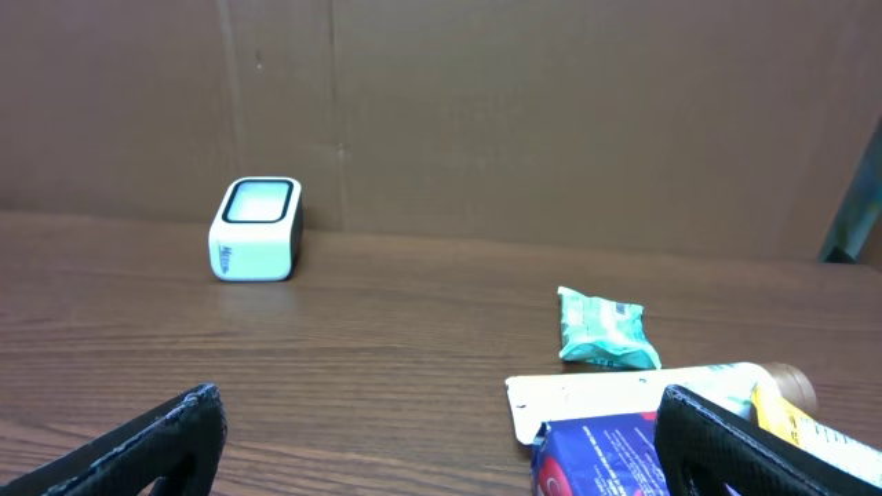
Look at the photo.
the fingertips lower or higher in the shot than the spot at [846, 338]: Lower.
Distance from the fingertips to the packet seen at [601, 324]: 14 in.
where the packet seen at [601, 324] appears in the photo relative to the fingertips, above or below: Above.
